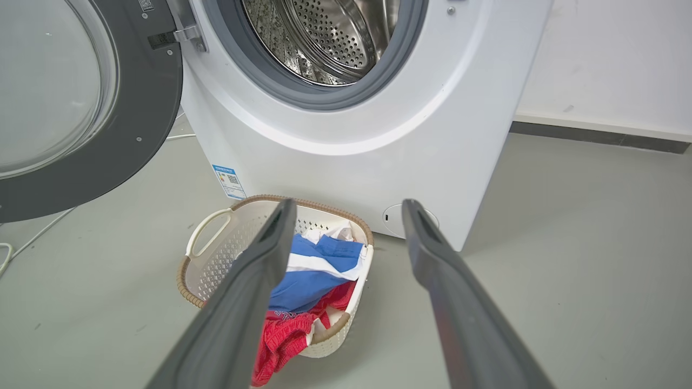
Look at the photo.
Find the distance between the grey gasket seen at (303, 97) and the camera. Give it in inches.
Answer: around 18.3 inches
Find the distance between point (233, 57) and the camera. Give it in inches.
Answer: around 18.1 inches
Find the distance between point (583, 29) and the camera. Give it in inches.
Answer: around 27.3 inches
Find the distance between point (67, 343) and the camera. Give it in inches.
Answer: around 19.8 inches
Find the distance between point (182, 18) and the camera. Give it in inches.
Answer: around 16.7 inches
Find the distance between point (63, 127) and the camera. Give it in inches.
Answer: around 14.9 inches
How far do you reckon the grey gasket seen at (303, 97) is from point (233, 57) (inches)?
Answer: around 5.5 inches
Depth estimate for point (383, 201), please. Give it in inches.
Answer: around 21.2 inches
